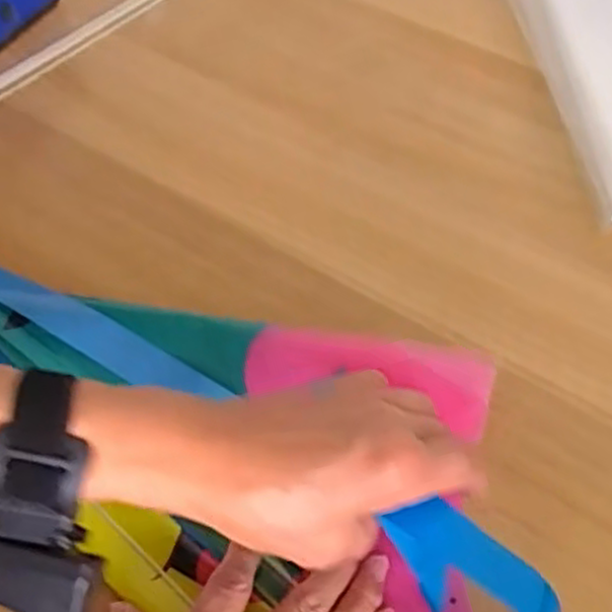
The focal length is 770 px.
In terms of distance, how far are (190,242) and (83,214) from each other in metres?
0.09

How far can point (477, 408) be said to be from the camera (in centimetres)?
40.5

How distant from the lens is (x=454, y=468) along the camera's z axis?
0.31 meters

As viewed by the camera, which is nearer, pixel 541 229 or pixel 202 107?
pixel 541 229

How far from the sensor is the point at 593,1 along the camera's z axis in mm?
624

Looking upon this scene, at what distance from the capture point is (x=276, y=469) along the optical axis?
29.4cm

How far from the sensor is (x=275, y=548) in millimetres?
307

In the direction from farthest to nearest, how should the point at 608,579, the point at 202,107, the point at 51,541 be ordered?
the point at 202,107 → the point at 608,579 → the point at 51,541

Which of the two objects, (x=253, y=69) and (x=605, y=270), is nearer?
(x=605, y=270)

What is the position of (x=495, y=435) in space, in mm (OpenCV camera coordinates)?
(103, 71, 413)

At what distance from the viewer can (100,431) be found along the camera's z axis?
0.946 feet

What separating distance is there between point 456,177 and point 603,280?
0.13 meters

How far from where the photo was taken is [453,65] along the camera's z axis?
24.44 inches

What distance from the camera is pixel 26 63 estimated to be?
2.130ft

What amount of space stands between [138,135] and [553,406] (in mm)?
364

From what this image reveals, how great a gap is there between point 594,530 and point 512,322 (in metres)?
0.13

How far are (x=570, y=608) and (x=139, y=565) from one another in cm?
21.3

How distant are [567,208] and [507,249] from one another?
0.05m

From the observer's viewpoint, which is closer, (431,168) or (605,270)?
(605,270)

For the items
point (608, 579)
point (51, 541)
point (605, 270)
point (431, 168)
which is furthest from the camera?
point (431, 168)

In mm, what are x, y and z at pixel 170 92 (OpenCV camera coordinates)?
(-105, -164, 617)

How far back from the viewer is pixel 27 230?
550mm

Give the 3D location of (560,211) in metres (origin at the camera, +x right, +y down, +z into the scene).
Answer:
(0.167, -0.061, 0.507)
